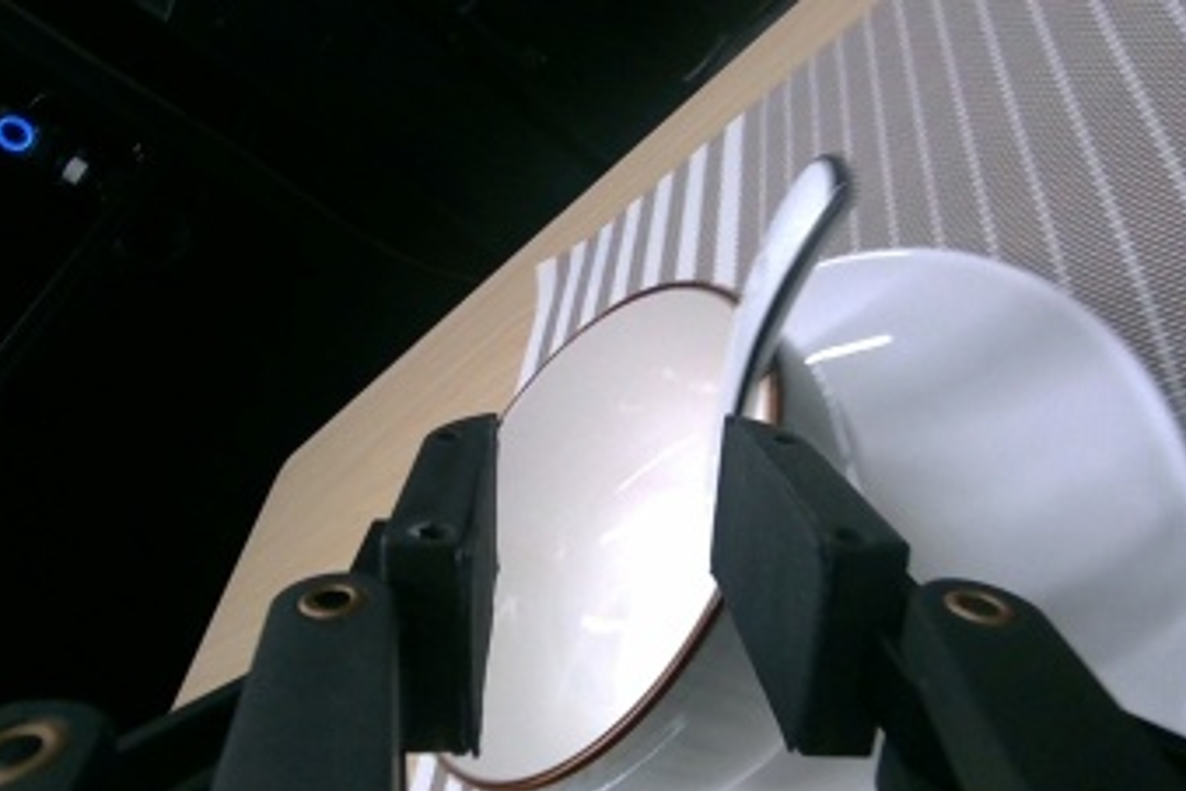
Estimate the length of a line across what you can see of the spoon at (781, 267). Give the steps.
Actual size ~ 3.7 cm
Edge pixels: (721, 393), (833, 159)
Apparent size = sqrt((833 - 721)**2 + (393 - 159)**2) = 259 px
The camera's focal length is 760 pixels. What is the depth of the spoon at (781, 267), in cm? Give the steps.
Distance from the camera = focal length * actual size / apparent size = 760 * 3.7 / 259 = 10.9 cm
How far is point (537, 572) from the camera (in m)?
0.205
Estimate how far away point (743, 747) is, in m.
0.128
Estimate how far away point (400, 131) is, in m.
1.507
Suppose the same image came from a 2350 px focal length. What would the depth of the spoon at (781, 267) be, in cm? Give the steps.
Distance from the camera = focal length * actual size / apparent size = 2350 * 3.7 / 259 = 33.6 cm
